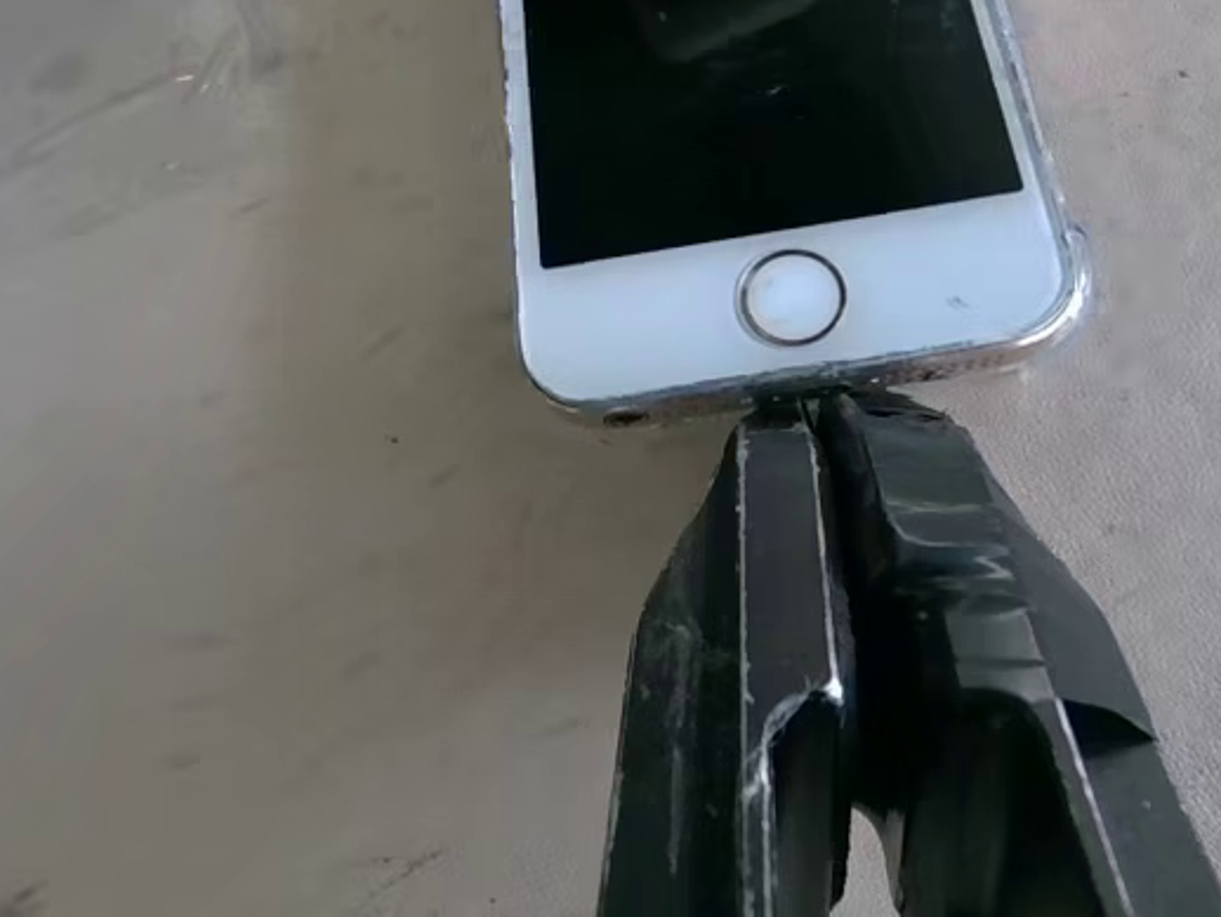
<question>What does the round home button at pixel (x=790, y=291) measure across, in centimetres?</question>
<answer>Side to side, the width of the round home button at pixel (x=790, y=291) is about 1.1 centimetres.</answer>
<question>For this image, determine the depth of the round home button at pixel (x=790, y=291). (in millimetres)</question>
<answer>Along the camera's viewing axis, the round home button at pixel (x=790, y=291) is 99 millimetres out.</answer>
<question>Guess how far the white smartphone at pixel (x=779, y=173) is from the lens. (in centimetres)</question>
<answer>The z-distance from the camera to the white smartphone at pixel (x=779, y=173) is 10.3 centimetres.</answer>
